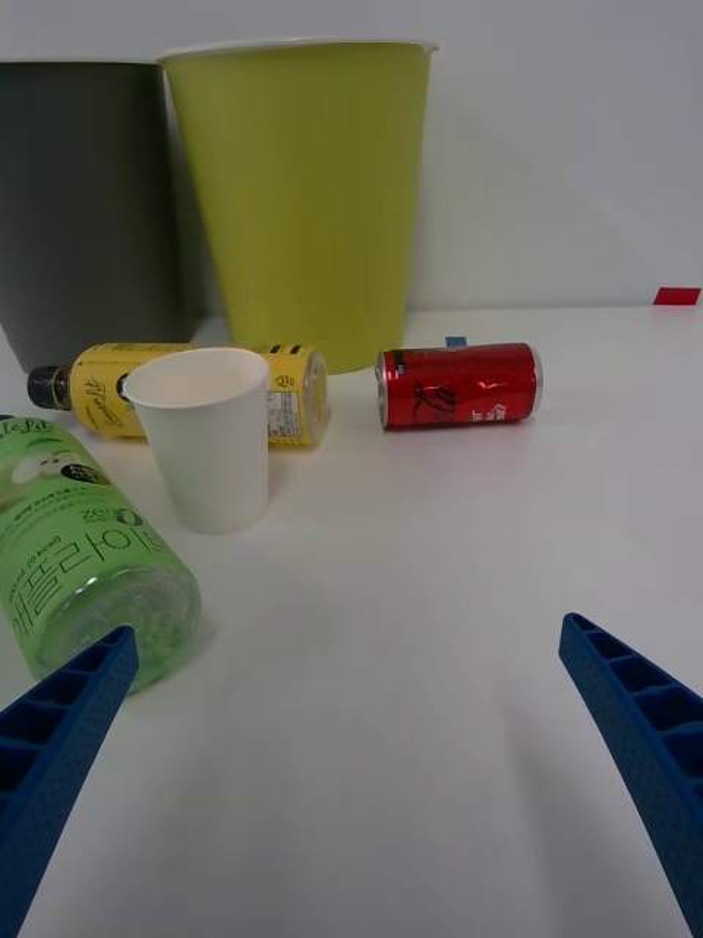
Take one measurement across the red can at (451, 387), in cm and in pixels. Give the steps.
True size: about 10.6 cm
Edge pixels: (378, 392), (540, 381)
Size in the image = sqrt((540 - 378)^2 + (392 - 381)^2) = 162 px
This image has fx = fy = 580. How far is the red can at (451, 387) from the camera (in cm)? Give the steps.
Distance from the camera = focal length * true size / size in the image = 580 * 10.6 / 162 = 38.0 cm
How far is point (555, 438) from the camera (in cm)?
38.1
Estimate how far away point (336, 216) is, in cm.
41.6
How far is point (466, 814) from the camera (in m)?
0.18
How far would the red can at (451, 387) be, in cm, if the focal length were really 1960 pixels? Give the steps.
Distance from the camera = focal length * true size / size in the image = 1960 * 10.6 / 162 = 128.2 cm
